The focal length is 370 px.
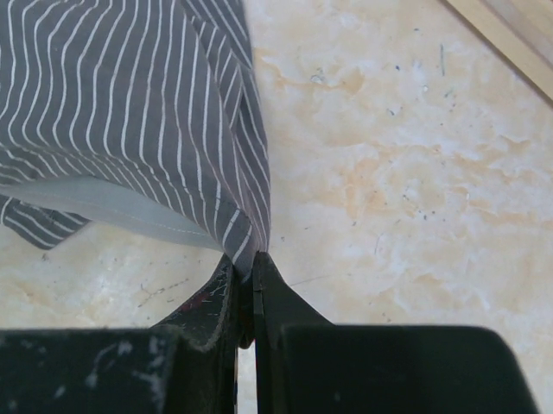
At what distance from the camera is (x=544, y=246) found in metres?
0.29

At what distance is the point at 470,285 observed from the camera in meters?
0.27

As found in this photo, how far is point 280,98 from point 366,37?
82 mm

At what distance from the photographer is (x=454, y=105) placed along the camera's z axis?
0.28 meters

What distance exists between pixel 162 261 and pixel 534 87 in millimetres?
312

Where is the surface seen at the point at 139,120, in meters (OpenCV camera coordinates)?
(-0.066, -0.042, 0.177)

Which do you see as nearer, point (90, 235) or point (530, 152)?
point (90, 235)

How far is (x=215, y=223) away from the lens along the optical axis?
0.15m

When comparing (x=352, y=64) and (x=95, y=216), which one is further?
(x=352, y=64)

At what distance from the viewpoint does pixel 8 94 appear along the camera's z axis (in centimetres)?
19.0

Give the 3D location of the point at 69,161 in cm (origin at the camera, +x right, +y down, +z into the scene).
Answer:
(-10.8, -2.4, 18.9)

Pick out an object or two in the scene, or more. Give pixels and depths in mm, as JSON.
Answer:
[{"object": "underwear", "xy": [92, 112], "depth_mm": 181}]

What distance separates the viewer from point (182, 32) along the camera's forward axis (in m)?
0.22

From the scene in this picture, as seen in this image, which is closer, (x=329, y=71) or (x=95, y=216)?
(x=95, y=216)

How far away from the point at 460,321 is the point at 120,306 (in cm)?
22.8

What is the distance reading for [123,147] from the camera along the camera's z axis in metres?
0.17

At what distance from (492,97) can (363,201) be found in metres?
0.14

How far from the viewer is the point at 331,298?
0.800 ft
